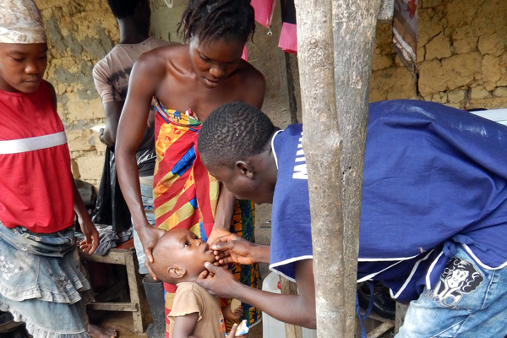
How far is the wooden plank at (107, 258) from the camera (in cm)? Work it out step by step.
Endpoints: (79, 252), (125, 257)
Physical size ≈ 35.9 cm
Size in pixels = √((125 − 79)² + (257 − 252)²) = 46 px
Focal length ≈ 470 px
Depth = focal length × physical size / size in pixels = 470 × 35.9 / 46 = 366.8 cm
